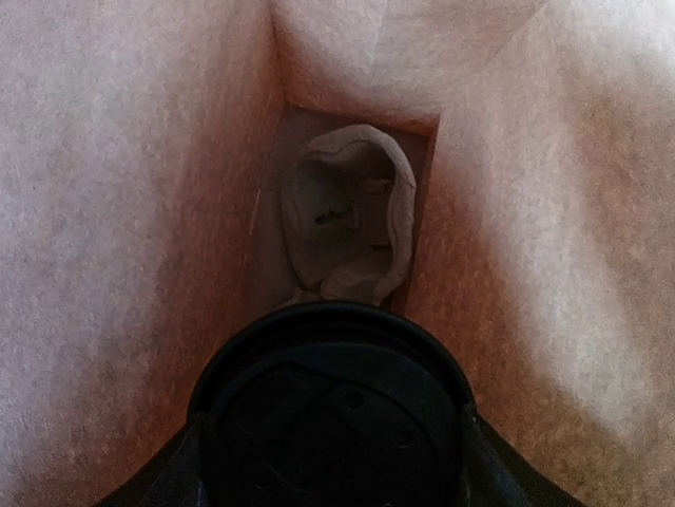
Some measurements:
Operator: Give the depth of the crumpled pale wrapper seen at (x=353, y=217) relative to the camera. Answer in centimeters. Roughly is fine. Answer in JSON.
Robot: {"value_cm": 23}
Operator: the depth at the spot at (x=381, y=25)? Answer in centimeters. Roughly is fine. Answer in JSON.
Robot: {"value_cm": 16}
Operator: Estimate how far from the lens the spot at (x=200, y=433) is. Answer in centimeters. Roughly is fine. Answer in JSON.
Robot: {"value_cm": 8}
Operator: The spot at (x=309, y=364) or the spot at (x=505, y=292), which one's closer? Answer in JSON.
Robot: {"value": "spot at (x=309, y=364)"}
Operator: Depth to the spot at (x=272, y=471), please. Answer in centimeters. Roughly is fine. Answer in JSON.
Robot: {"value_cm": 8}
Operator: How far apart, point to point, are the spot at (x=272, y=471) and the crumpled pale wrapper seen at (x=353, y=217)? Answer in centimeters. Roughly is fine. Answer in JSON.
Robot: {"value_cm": 17}
